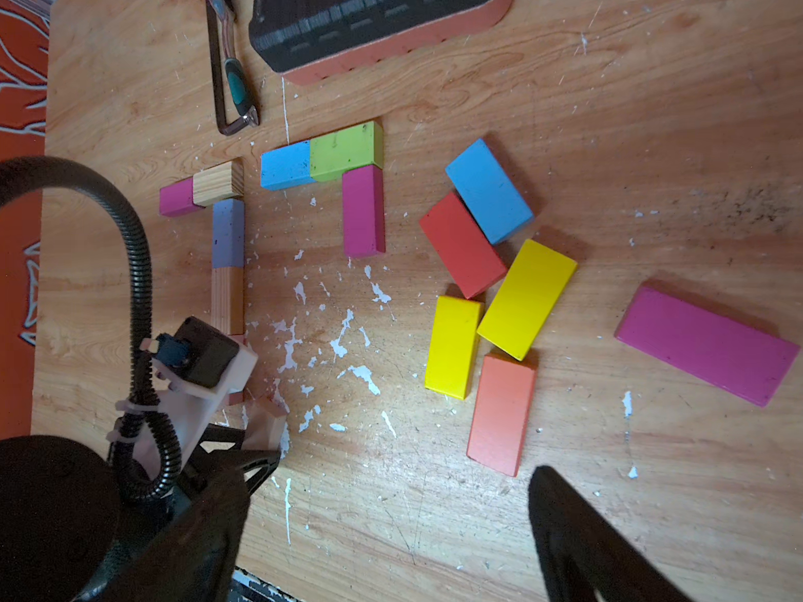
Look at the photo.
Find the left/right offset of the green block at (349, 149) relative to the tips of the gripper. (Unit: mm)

Just about 33 millimetres to the left.

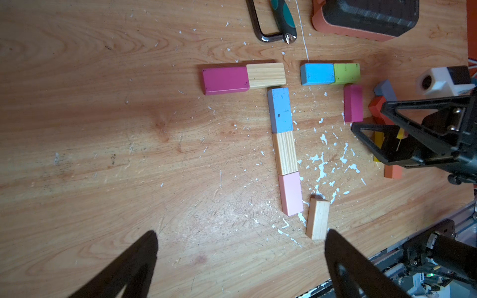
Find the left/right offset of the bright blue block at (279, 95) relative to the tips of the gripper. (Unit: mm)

Just about 55 millimetres to the right.

